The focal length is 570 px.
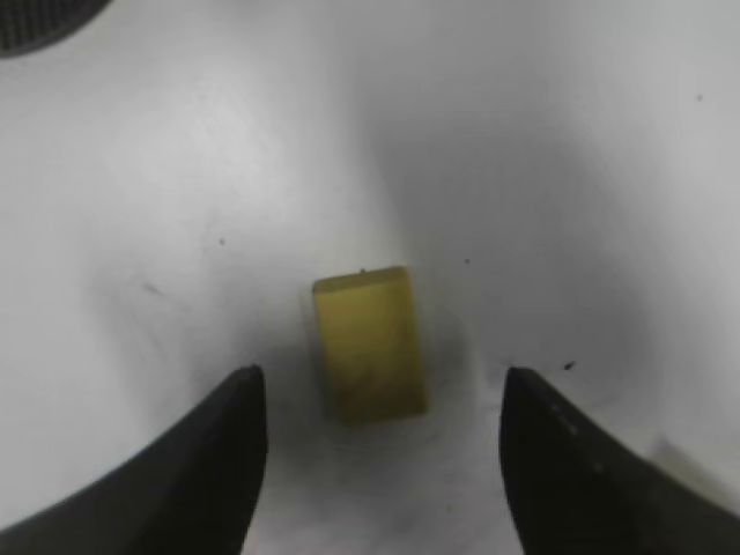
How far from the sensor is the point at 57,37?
0.124 meters

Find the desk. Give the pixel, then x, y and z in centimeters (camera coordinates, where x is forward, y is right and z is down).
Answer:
(578,174), at (13.9, 5.1, -2.0)

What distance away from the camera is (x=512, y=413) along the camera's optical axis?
11.0cm

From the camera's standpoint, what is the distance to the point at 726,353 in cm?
15.1

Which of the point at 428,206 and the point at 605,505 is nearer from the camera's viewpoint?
the point at 605,505

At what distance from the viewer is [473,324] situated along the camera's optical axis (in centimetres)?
14.6

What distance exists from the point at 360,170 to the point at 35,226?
7.7 cm

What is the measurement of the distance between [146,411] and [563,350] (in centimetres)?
10.8

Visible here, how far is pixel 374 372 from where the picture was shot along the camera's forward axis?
135 millimetres

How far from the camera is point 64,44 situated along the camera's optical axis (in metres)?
0.127

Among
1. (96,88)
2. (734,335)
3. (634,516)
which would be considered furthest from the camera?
(734,335)

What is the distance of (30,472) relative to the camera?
148 millimetres

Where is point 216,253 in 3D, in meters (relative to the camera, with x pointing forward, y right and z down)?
(0.138, -0.037, 0.000)

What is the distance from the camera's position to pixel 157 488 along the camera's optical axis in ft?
0.246

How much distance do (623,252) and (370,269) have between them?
2.51 inches

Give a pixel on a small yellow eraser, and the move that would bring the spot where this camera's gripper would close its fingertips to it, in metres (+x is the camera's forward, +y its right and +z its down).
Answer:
(368, 342), offset (0.013, -0.003, -0.011)

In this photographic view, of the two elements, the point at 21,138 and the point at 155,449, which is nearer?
the point at 155,449

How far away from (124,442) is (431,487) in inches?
3.22

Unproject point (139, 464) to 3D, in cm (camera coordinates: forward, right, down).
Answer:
(8.1, -3.3, 3.0)
